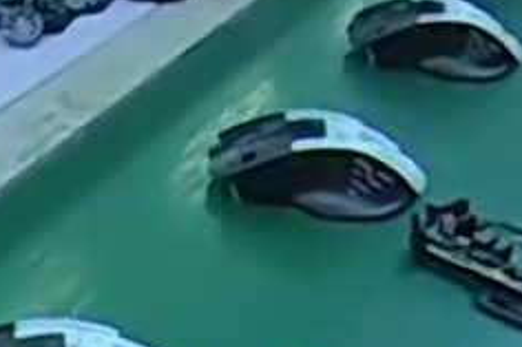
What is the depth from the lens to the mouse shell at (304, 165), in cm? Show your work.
Opposite edges: (211, 146), (426, 187)
Actual size across the line of sight ≈ 11.4 cm
Size in the image = √((426 - 211)² + (187 - 146)²) = 219 px
Focal length ≈ 1480 px
Depth = focal length × actual size / size in the image = 1480 × 11.4 / 219 = 77.0 cm
